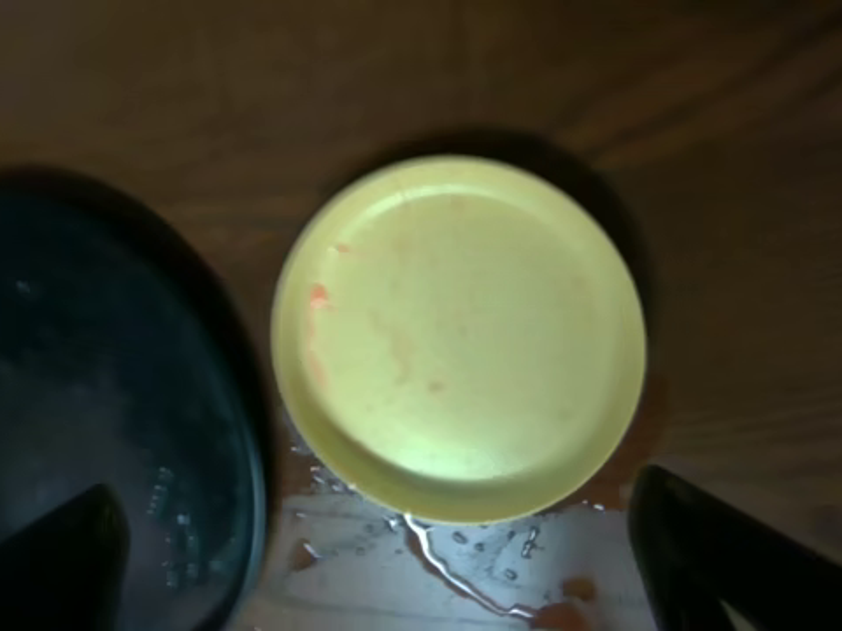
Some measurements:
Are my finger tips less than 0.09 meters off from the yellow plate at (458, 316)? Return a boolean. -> False
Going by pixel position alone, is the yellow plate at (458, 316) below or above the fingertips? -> Above
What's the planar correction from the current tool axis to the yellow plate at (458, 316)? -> Right by 0.051 meters, down by 0.059 meters
